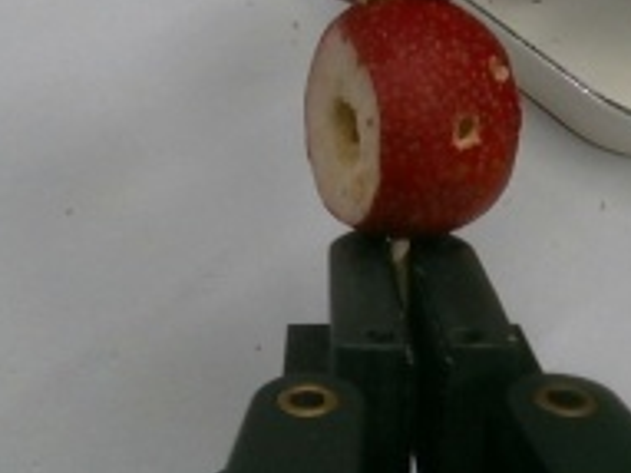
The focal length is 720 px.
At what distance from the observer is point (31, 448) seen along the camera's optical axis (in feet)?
0.416

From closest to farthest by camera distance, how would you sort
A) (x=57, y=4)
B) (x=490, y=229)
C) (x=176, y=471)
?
(x=176, y=471) < (x=490, y=229) < (x=57, y=4)

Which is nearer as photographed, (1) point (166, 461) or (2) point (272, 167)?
(1) point (166, 461)

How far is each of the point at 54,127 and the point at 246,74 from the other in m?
0.047

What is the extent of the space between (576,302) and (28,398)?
0.364 ft

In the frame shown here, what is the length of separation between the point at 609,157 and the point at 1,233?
14.0 centimetres

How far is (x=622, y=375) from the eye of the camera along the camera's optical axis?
143 mm

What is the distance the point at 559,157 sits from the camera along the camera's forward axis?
17.2 centimetres

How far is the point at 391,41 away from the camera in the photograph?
73mm

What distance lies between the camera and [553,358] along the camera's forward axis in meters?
0.143

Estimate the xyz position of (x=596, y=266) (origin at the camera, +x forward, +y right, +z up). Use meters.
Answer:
(0.156, 0.062, -0.007)

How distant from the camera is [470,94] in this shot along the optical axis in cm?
7.2

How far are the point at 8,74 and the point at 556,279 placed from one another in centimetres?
13.6

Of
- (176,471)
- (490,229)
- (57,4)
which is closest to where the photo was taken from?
(176,471)

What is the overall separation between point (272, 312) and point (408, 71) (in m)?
0.081

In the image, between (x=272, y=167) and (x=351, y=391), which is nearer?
(x=351, y=391)

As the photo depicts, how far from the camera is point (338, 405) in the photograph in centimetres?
7.0

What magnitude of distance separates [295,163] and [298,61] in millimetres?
33

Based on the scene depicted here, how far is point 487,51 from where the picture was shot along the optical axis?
2.92 inches

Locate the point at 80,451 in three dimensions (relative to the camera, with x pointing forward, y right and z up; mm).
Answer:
(127, -42, -38)

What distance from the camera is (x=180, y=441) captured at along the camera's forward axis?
0.423ft

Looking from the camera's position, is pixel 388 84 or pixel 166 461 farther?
pixel 166 461

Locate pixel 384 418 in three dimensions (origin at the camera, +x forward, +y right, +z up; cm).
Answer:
(7.4, 0.7, -1.9)
